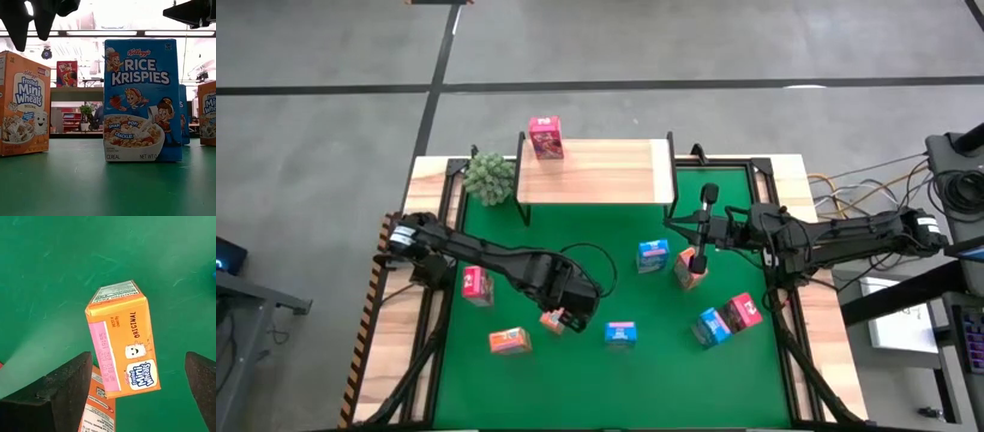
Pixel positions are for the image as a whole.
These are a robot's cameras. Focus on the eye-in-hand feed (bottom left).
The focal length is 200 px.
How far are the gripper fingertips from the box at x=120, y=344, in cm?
about 3 cm
